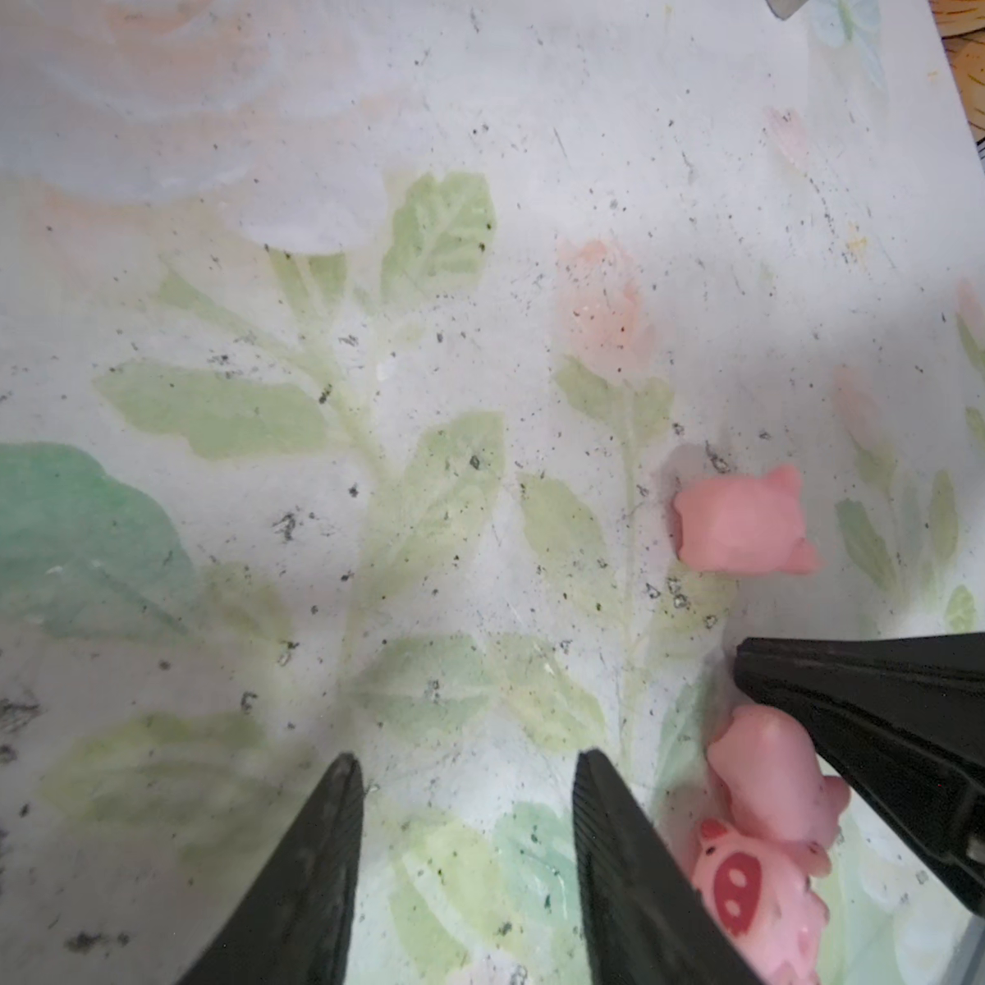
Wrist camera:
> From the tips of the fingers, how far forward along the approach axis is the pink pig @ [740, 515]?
0.088 m
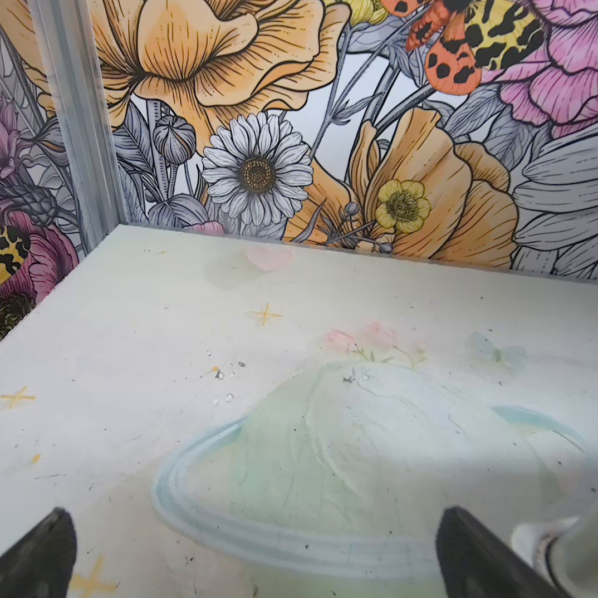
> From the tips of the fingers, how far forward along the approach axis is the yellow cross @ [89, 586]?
0.046 m
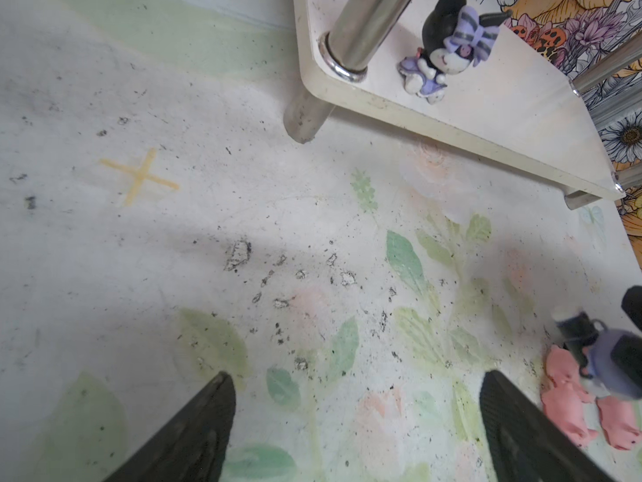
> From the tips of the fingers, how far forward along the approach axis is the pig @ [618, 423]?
0.116 m
